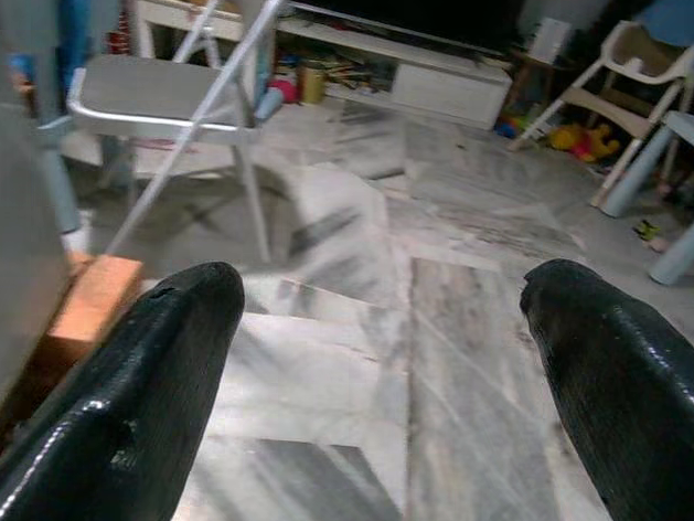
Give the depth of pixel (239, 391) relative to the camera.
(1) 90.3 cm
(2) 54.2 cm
1
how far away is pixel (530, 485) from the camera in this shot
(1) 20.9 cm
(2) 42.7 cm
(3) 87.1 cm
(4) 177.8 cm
3
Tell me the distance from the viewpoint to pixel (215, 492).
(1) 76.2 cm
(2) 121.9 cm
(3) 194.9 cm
1
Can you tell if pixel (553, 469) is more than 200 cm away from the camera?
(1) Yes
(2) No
2
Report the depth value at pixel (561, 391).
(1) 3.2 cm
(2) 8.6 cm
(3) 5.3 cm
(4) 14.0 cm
2
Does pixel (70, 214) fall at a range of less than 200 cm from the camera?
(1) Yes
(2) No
1
